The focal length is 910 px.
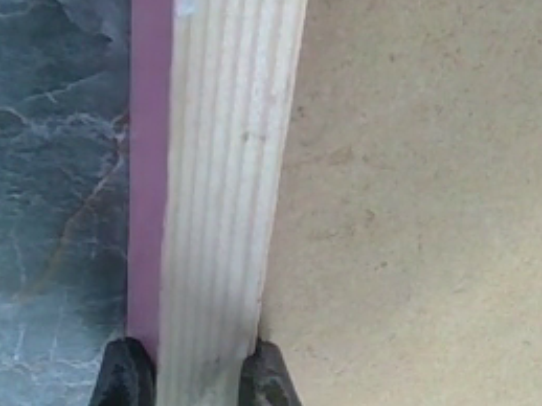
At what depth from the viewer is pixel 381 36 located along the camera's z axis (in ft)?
0.43

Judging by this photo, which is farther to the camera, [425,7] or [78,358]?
[78,358]

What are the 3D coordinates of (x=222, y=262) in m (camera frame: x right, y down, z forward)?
(-0.007, 0.009, 0.127)

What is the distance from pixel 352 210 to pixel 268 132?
3.5cm

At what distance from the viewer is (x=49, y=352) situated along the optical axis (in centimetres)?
14.8

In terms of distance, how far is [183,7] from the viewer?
0.11m

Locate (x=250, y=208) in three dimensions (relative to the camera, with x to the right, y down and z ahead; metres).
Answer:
(-0.003, 0.001, 0.124)

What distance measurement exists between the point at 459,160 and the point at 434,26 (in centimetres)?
2.7

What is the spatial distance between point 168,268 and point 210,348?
0.58 inches

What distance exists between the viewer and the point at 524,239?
16.8 centimetres

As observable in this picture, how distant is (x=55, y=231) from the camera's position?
133 millimetres

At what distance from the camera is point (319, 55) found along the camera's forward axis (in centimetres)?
12.8

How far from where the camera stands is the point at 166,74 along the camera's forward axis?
11.1 centimetres

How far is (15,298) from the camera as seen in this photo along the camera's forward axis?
0.455 ft

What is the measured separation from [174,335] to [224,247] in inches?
0.62

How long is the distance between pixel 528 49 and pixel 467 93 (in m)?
0.01

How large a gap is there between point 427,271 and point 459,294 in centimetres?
1.1

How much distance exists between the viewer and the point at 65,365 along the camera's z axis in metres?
0.15

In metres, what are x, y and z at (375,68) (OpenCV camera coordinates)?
(0.015, -0.019, 0.133)
